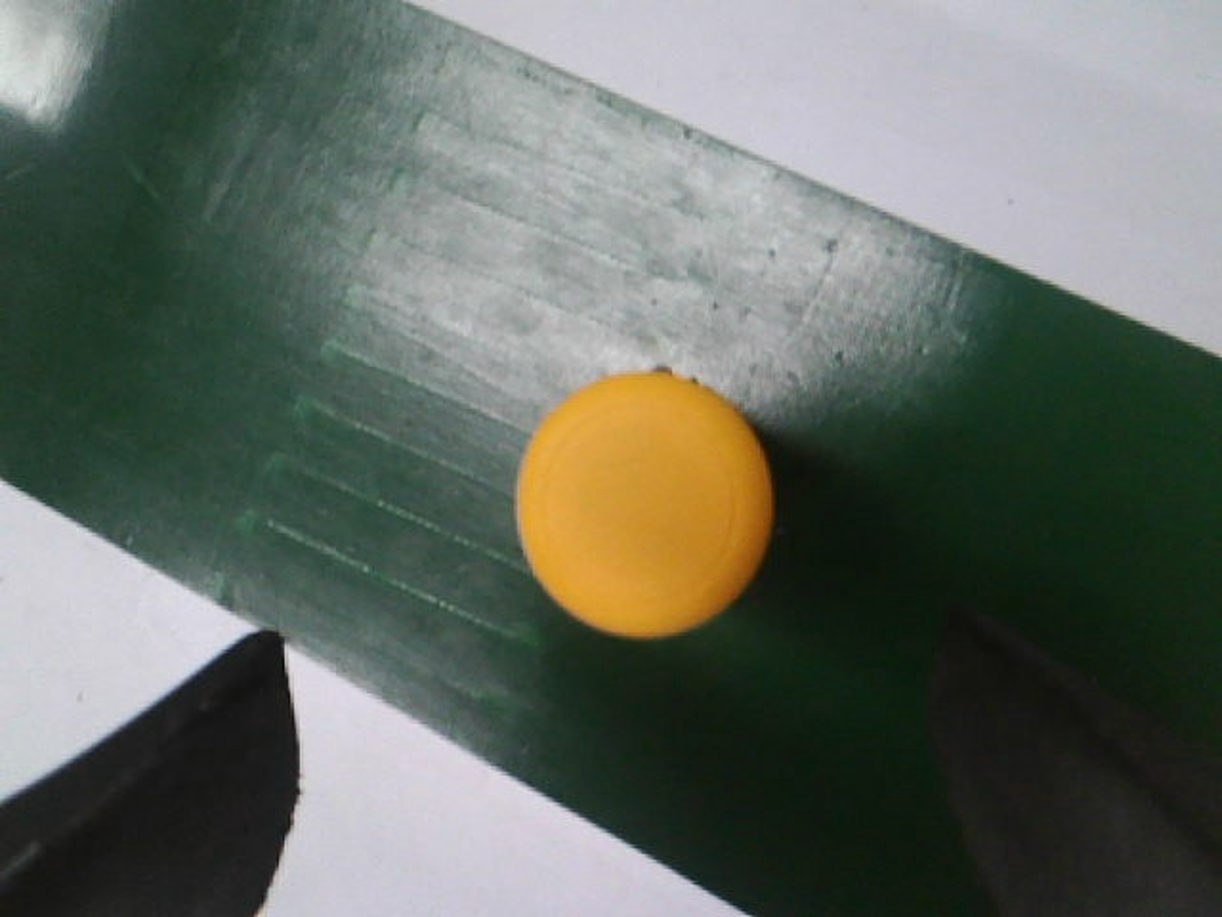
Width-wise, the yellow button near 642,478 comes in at 4 cm.
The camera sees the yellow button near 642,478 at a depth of 14 cm.
